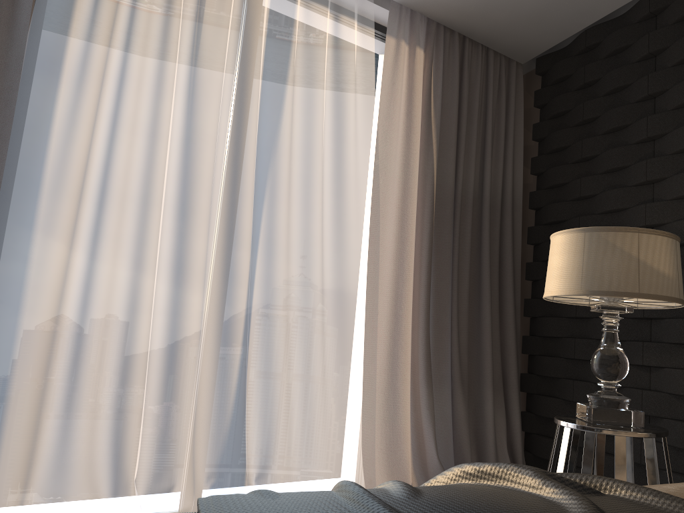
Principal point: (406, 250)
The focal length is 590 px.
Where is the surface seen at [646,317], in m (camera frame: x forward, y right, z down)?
(2.48, 1.01, 0.28)

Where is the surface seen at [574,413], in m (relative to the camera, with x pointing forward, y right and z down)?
(2.81, 0.80, 0.78)

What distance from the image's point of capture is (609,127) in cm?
281

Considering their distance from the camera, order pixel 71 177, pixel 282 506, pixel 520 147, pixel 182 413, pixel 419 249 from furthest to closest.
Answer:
1. pixel 520 147
2. pixel 419 249
3. pixel 182 413
4. pixel 71 177
5. pixel 282 506

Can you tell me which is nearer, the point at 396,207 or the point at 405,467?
the point at 405,467

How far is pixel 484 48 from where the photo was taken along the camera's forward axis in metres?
3.35

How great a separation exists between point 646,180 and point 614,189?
178 mm

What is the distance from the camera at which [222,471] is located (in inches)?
90.7

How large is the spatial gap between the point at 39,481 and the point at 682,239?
253 cm

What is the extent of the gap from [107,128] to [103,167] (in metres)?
0.15

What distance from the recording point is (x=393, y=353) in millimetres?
2774

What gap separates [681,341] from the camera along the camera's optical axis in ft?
7.57

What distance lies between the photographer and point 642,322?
2.54 metres

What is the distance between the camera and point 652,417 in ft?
7.99

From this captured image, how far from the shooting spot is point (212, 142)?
233 cm

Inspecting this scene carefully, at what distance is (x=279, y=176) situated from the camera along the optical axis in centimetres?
253

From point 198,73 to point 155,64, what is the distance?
0.16m

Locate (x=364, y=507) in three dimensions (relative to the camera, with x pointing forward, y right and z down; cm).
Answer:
(73, -5, 32)

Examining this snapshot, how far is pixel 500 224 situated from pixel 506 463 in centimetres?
245

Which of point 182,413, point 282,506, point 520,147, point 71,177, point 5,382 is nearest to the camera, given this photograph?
point 282,506

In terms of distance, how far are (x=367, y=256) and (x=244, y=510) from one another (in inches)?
82.1

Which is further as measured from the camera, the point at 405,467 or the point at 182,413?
the point at 405,467

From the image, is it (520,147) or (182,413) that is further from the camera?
(520,147)
